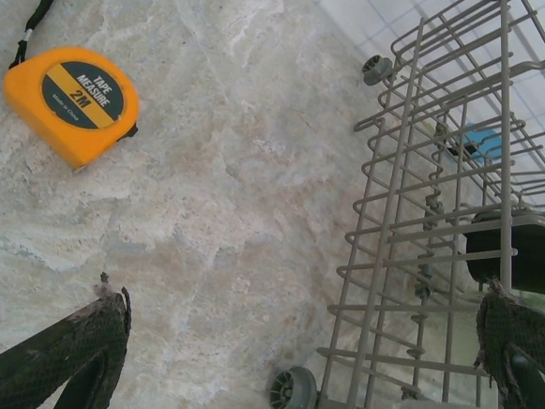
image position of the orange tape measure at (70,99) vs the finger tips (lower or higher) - higher
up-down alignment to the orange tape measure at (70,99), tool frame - up: 0.9 in
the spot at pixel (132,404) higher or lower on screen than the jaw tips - lower
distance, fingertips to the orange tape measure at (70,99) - 7.2 in
